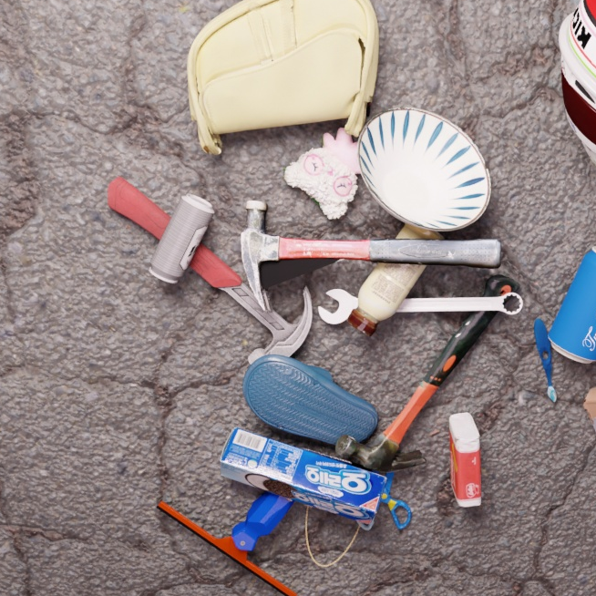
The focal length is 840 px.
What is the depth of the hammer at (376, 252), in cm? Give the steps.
Opposite edges: (246, 221), (500, 263)
Actual span parallel to the image plane ≈ 32.2 cm
Apparent span = √((500 − 246)² + (263 − 221)²) = 257 px
Distance = focal length × actual span ÷ apparent span = 840 × 32.2 ÷ 257 = 105.2 cm
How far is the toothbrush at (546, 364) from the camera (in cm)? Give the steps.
Opposite edges: (536, 318), (556, 401)
Actual span parallel to the image plane ≈ 12.1 cm
Apparent span = √((556 − 536)² + (401 − 318)²) = 85 px
Distance = focal length × actual span ÷ apparent span = 840 × 12.1 ÷ 85 = 119.6 cm
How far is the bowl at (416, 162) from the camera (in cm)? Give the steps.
Opposite edges: (360, 170), (488, 170)
Actual span parallel to the image plane ≈ 15.9 cm
Apparent span = 488 − 360 = 128 px
Distance = focal length × actual span ÷ apparent span = 840 × 15.9 ÷ 128 = 104.3 cm
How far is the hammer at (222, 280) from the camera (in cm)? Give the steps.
Opposite edges: (120, 177), (279, 355)
Actual span parallel to the image plane ≈ 31.0 cm
Apparent span = √((279 − 120)² + (355 − 177)²) = 239 px
Distance = focal length × actual span ÷ apparent span = 840 × 31.0 ÷ 239 = 109.0 cm
